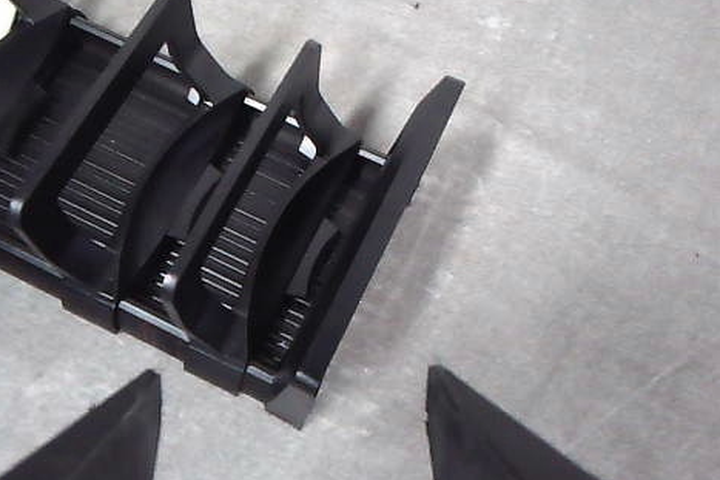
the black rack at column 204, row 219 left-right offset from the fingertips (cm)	2.8 left
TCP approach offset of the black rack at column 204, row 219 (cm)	9.4
